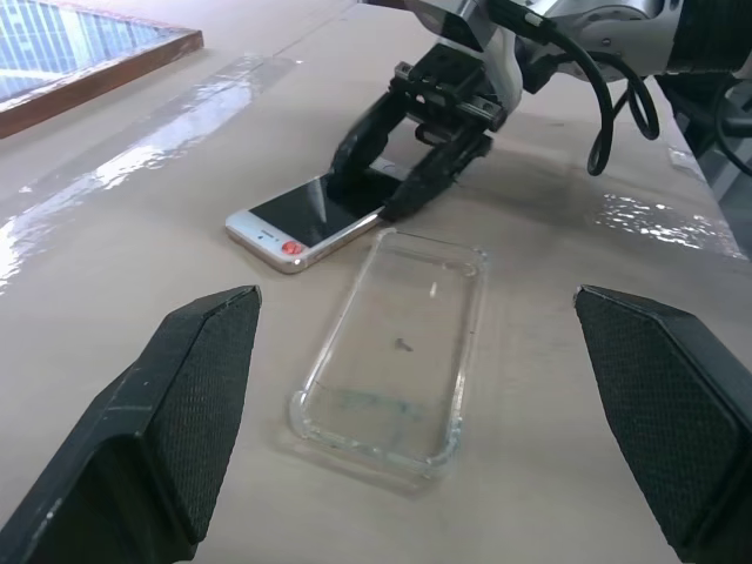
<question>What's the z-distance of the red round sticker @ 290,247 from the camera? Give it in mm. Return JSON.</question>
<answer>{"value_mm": 227}</answer>
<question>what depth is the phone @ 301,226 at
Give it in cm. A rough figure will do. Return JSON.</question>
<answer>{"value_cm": 24}</answer>
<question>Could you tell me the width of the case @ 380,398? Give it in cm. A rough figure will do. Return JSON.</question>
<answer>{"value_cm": 6}</answer>
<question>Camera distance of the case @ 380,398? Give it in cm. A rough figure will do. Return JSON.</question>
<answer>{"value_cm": 17}</answer>
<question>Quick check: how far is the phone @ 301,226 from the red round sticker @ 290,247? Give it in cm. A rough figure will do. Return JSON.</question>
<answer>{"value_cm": 2}</answer>
